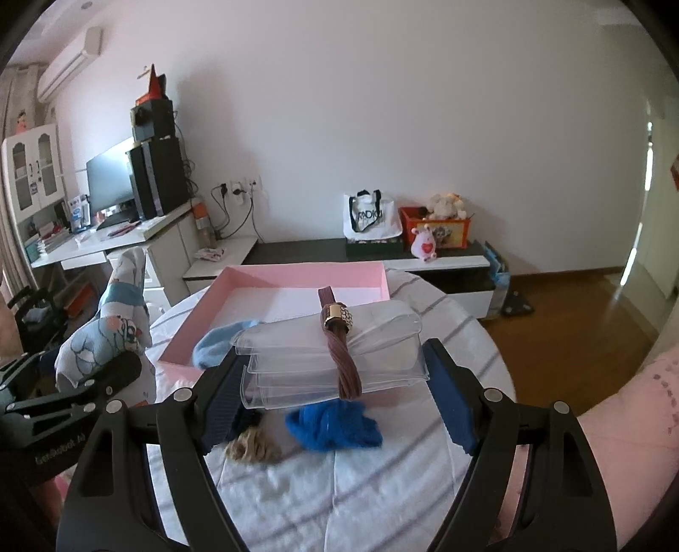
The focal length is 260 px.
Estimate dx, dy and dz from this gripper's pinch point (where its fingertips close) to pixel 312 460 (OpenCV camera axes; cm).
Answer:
(-2.5, 15.1, 8.7)

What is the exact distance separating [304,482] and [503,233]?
5.913 ft

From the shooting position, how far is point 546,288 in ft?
5.392

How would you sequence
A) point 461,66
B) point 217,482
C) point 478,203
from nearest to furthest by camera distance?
point 217,482 → point 461,66 → point 478,203

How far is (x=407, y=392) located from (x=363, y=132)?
1.297 meters

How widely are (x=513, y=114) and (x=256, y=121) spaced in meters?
1.496

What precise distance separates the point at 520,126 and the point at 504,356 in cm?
136.5

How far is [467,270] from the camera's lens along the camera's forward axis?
4.288 ft

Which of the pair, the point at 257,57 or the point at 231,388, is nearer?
the point at 231,388

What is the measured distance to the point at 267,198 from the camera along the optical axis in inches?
55.74

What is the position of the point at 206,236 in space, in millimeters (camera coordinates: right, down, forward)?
(-771, -226, 1415)

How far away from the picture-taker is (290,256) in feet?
4.548

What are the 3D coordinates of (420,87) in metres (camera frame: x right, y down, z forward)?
(0.445, -0.991, 1.071)

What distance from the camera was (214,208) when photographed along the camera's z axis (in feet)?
4.696

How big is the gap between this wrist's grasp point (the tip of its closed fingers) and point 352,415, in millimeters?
127

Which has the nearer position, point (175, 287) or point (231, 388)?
point (231, 388)

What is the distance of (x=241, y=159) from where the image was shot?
1296 mm

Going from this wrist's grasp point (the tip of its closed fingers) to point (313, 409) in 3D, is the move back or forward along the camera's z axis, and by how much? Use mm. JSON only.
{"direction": "forward", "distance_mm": 101}

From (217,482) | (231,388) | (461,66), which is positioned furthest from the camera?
(461,66)

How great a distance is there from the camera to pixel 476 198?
1384 millimetres

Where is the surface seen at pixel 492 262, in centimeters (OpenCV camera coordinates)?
(88.6, -7.1, 129.4)

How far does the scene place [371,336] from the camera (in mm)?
109

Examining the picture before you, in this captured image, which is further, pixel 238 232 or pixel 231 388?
pixel 238 232

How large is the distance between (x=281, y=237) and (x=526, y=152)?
1655mm

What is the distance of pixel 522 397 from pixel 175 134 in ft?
7.781

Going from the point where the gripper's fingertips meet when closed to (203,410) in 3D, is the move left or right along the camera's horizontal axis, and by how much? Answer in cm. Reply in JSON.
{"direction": "left", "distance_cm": 4.1}

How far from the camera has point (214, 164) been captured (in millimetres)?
1300
